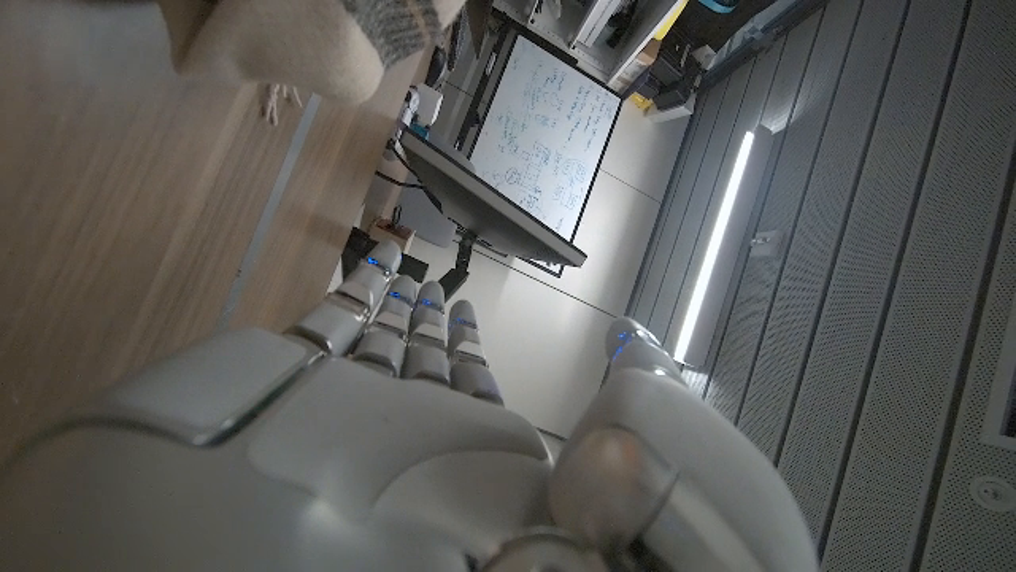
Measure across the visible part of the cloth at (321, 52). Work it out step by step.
Physical span: about 10.7 cm
Opposite edges: (170, 52), (421, 52)
Span in the image = 421 - 170 = 251 px
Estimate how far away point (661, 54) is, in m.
2.198
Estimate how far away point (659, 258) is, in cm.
243.5
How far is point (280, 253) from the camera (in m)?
0.330
